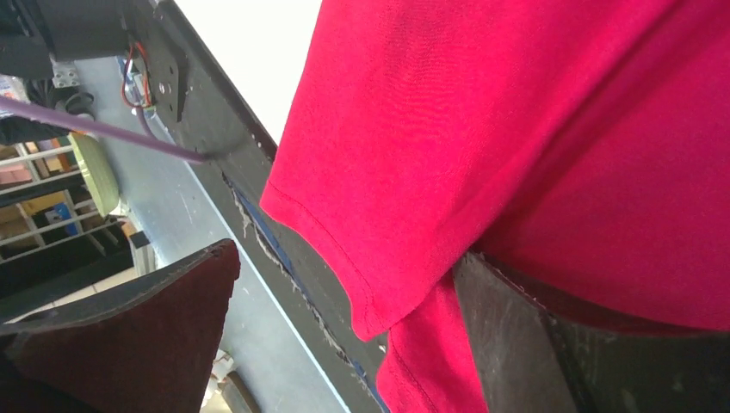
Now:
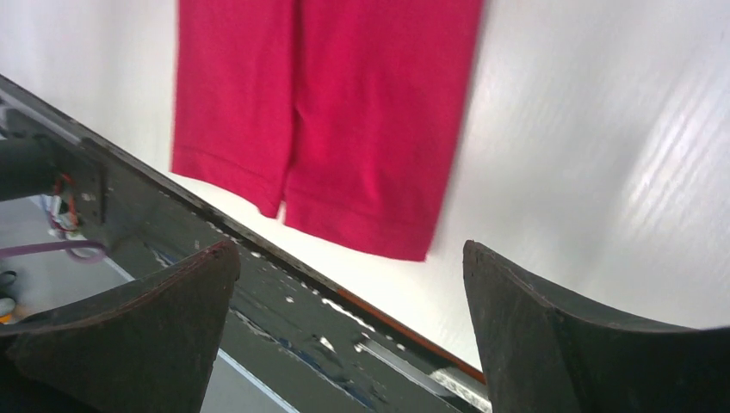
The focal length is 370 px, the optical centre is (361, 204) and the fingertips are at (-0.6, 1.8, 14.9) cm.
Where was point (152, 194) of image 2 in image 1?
[240, 129]
